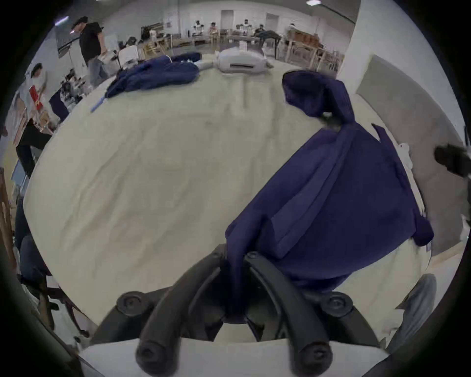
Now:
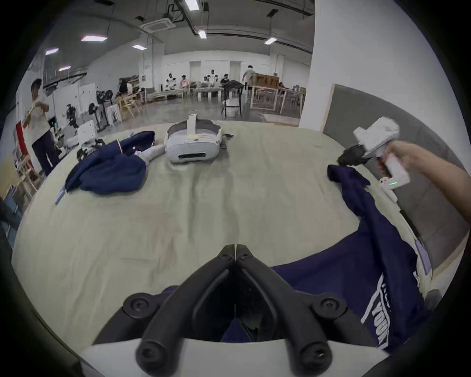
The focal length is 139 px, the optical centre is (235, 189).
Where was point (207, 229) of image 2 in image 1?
[257, 103]
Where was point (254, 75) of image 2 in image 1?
[292, 31]
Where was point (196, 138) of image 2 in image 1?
[247, 53]
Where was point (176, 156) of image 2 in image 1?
[228, 65]
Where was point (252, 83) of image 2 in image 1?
[289, 37]
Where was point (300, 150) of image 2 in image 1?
hidden
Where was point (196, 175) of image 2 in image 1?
[245, 79]
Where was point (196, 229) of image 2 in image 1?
[248, 102]
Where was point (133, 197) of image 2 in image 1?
[187, 86]
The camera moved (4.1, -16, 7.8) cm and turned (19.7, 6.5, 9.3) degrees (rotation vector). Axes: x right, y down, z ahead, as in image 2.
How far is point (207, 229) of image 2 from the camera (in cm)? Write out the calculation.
Same point in image 1: (257, 103)
Lens distortion: too large to triangulate
Estimated depth ~ 24.0 cm
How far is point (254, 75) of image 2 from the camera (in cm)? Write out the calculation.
Same point in image 1: (292, 31)
Lens distortion: too large to triangulate
Estimated depth ~ 308.4 cm
